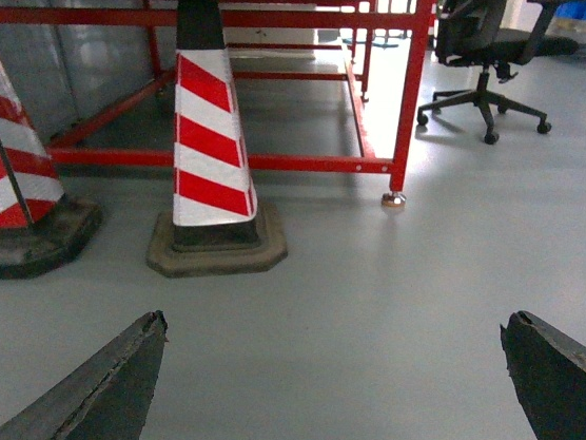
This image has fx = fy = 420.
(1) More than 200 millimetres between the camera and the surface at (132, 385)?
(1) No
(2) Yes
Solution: 1
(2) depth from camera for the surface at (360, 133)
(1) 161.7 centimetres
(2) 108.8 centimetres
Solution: 1
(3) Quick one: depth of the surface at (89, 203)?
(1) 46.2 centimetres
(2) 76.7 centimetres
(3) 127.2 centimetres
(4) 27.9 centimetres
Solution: 3
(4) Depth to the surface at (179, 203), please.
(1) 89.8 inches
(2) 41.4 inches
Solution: 2
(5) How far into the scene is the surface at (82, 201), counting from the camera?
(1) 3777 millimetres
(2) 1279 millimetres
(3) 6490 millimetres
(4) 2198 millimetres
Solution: 2
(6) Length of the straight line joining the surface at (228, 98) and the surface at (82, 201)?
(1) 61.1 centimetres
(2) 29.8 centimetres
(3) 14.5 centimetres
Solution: 1
